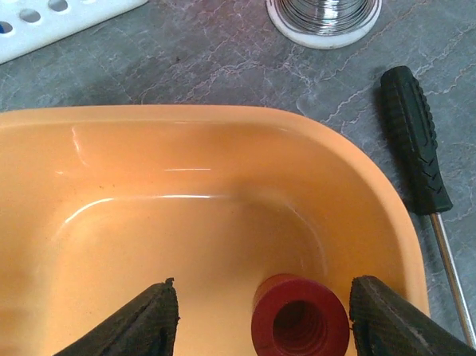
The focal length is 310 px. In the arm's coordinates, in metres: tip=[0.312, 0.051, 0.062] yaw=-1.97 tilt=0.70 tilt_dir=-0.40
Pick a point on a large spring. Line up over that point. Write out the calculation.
Large spring: at (300, 326)
Where the gripper would land: (256, 296)
Error right in the picture ≈ 0.016 m
Error up in the picture ≈ -0.012 m
Picture right, in the arm's axes = (cos(yaw), sin(yaw)) = (cos(-1.97), sin(-1.97)) = (-0.389, -0.921)
Picture up, in the arm's axes = (-sin(yaw), cos(yaw)) = (0.921, -0.389)
Move = error right * picture right + error up * picture up = 0.016 * (-0.389, -0.921) + (-0.012) * (0.921, -0.389) = (-0.017, -0.010) m
New position = tip + move = (0.312, 0.051) + (-0.017, -0.010) = (0.295, 0.041) m
Distance to move = sqrt((-0.017)^2 + (-0.010)^2) = 0.01972 m
Already lined up (within 0.02 m)? 0.01972 < 0.02, so yes
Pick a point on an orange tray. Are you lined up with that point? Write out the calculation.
Orange tray: at (160, 200)
Where the gripper would land: (256, 296)
Error right in the picture ≈ -0.047 m
Error up in the picture ≈ 0.040 m
Picture right, in the arm's axes = (cos(yaw), sin(yaw)) = (cos(-1.97), sin(-1.97)) = (-0.389, -0.921)
Picture up, in the arm's axes = (-sin(yaw), cos(yaw)) = (0.921, -0.389)
Move = error right * picture right + error up * picture up = -0.047 * (-0.389, -0.921) + 0.040 * (0.921, -0.389) = (0.055, 0.028) m
New position = tip + move = (0.312, 0.051) + (0.055, 0.028) = (0.367, 0.079) m
Distance to move = sqrt(0.055^2 + 0.028^2) = 0.062 m
Lined up (within 0.02 m)? 0.062 >= 0.02, so no
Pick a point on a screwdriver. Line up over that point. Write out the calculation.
Screwdriver: at (415, 135)
Where the gripper would land: (256, 296)
Error right in the picture ≈ 0.073 m
Error up in the picture ≈ 0.068 m
Picture right, in the arm's axes = (cos(yaw), sin(yaw)) = (cos(-1.97), sin(-1.97)) = (-0.389, -0.921)
Picture up, in the arm's axes = (-sin(yaw), cos(yaw)) = (0.921, -0.389)
Move = error right * picture right + error up * picture up = 0.073 * (-0.389, -0.921) + 0.068 * (0.921, -0.389) = (0.034, -0.094) m
New position = tip + move = (0.312, 0.051) + (0.034, -0.094) = (0.346, -0.043) m
Distance to move = sqrt(0.034^2 + (-0.094)^2) = 0.100 m
Already lined up (within 0.02 m)? 0.100 >= 0.02, so no
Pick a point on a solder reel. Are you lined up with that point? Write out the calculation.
Solder reel: at (323, 12)
Where the gripper would land: (256, 296)
Error right in the picture ≈ 0.034 m
Error up in the picture ≈ 0.136 m
Picture right, in the arm's axes = (cos(yaw), sin(yaw)) = (cos(-1.97), sin(-1.97)) = (-0.389, -0.921)
Picture up, in the arm's axes = (-sin(yaw), cos(yaw)) = (0.921, -0.389)
Move = error right * picture right + error up * picture up = 0.034 * (-0.389, -0.921) + 0.136 * (0.921, -0.389) = (0.112, -0.084) m
New position = tip + move = (0.312, 0.051) + (0.112, -0.084) = (0.424, -0.033) m
Distance to move = sqrt(0.112^2 + (-0.084)^2) = 0.140 m
Lined up (within 0.02 m)? 0.140 >= 0.02, so no
